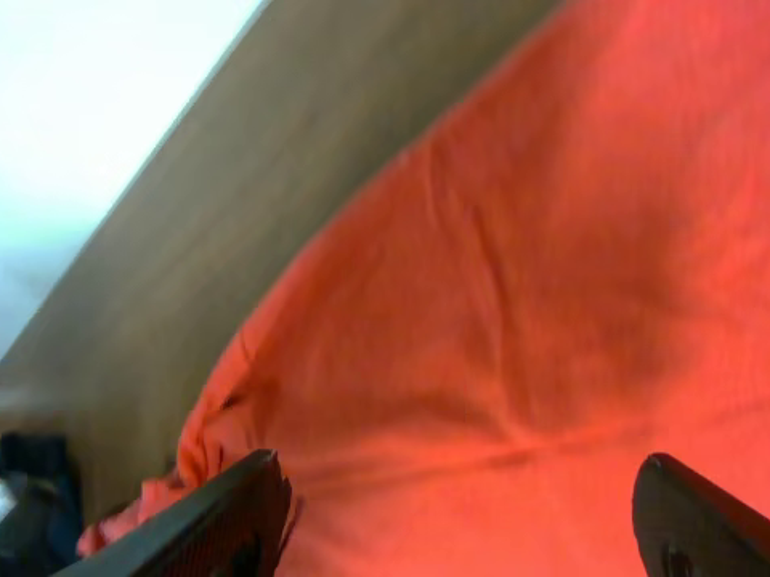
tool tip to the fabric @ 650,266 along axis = 3.6in
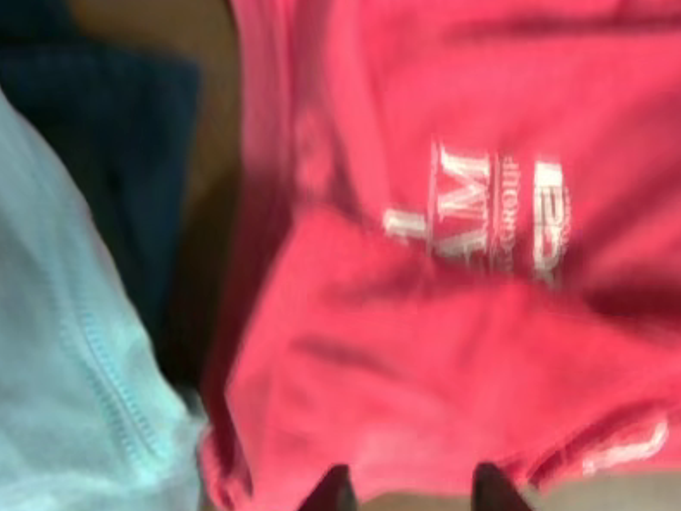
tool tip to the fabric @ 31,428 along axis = 1.7in
